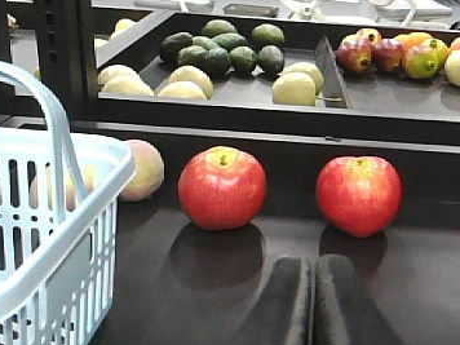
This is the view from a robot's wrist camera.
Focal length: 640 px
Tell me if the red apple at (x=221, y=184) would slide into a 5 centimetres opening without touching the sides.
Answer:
No.
